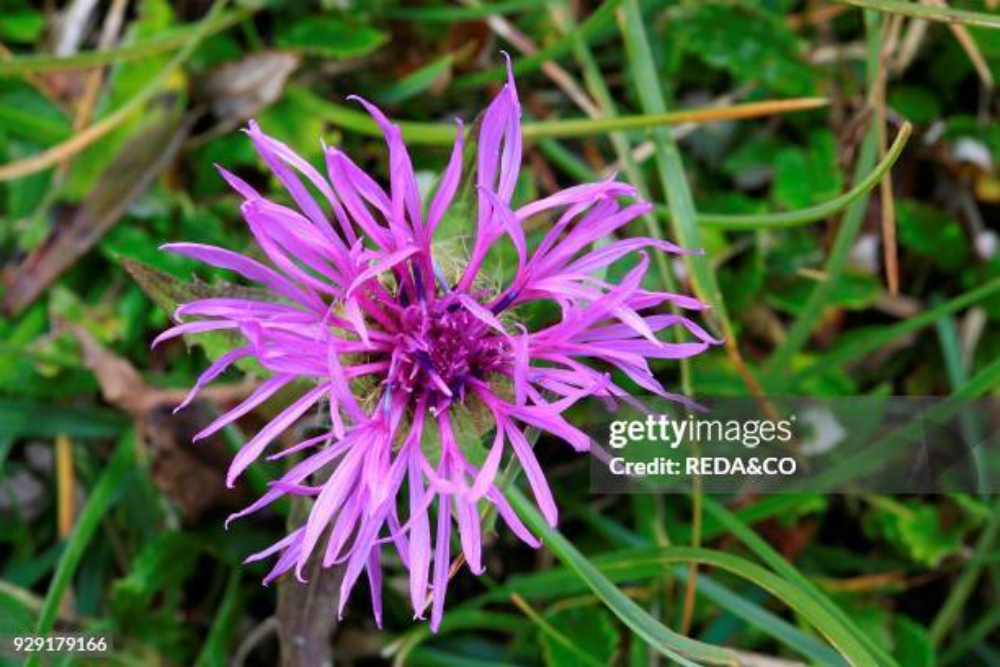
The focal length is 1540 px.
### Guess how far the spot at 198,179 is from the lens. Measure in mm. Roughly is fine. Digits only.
200

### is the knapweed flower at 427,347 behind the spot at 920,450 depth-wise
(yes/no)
no

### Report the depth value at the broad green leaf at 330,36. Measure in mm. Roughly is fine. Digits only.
194

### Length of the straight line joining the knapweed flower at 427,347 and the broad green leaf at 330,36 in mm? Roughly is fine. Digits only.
64

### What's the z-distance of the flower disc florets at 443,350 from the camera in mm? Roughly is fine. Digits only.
147

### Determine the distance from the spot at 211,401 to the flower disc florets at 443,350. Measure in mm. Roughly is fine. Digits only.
42

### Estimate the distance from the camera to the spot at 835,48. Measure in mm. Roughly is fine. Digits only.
205

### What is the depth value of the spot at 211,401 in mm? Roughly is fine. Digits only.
178

